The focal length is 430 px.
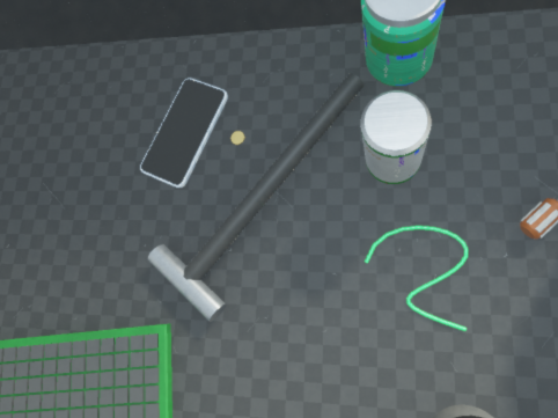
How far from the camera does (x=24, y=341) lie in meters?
0.56

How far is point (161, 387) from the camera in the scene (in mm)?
512

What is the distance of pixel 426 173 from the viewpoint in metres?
0.50

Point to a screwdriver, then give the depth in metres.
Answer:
[545,214], 0.434 metres

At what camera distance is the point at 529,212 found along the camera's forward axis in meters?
0.45

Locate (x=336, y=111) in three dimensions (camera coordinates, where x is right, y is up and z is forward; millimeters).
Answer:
(71, 120, 516)

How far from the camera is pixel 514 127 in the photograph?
1.578ft

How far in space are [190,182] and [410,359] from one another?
34.3 cm

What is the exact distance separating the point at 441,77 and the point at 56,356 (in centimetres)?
58.6

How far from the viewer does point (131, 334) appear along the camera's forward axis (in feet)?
1.75

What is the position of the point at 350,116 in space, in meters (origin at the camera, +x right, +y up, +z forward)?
(0.091, 0.119, 0.532)

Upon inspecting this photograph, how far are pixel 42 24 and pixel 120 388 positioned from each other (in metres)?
0.97

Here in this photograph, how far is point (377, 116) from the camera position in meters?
0.40

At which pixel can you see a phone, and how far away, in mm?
(184,132), 575 mm

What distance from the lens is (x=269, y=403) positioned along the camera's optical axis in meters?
0.49

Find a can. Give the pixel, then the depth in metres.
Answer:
(395, 136), 0.390 metres

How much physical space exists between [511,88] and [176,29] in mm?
848
